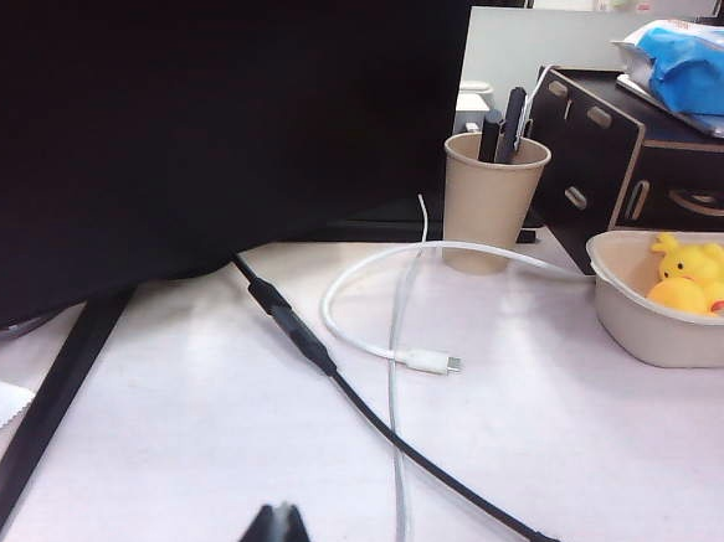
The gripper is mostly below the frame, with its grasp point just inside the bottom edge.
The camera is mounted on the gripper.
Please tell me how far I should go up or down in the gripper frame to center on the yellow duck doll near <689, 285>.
8.3 centimeters down

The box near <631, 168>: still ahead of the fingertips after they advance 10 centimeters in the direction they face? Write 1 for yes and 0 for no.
1

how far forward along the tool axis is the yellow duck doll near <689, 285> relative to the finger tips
roughly 24.7 centimeters

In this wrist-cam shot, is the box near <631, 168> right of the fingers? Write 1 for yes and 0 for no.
1

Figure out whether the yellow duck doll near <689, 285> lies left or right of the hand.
right

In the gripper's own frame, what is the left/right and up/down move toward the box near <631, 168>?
21.0 centimeters right and 3.1 centimeters down

